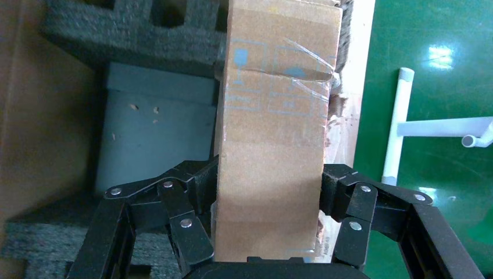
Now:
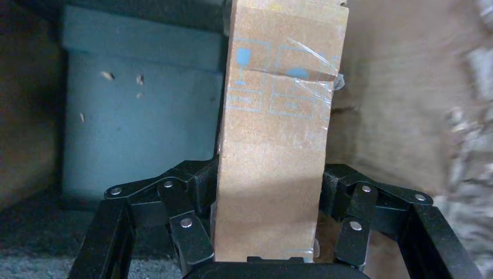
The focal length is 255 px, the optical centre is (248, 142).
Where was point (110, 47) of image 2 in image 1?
[137, 88]
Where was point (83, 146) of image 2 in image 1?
[112, 157]
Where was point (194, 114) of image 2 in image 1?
[194, 135]
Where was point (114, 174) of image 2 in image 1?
[133, 179]
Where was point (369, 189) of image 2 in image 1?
on the gripper
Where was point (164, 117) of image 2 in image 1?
[172, 137]
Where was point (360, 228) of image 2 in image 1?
on the gripper
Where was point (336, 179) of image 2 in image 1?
on the gripper
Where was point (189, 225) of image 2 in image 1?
on the gripper
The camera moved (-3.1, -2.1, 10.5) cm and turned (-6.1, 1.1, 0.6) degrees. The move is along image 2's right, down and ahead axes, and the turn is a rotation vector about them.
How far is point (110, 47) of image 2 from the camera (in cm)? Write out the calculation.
In image 1: (137, 88)
Lens distortion: small
Without the rotation = (137, 88) rotated by (6.1, -1.1, -0.6) degrees = (127, 60)
Shift in x = 127 - 110 = 17 px
Pixels from centre = 127 - 248 = -121 px
Depth = (focal length * move right - pixels from centre * move ahead) / shift = (255 * (-3.1) - (-121) * 10.5) / 17 = (-790.5 - (-1270.5)) / 17 = 480 / 17 = 28.2 cm
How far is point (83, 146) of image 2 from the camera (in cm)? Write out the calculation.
In image 1: (112, 157)
Lens distortion: small
Without the rotation = (112, 157) rotated by (6.1, -1.1, -0.6) degrees = (106, 131)
Shift in x = 106 - 83 = 23 px
Pixels from centre = 106 - 248 = -142 px
Depth = (focal length * move right - pixels from centre * move ahead) / shift = (255 * (-3.1) - (-142) * 10.5) / 23 = (-790.5 - (-1491)) / 23 = 700.5 / 23 = 30.5 cm
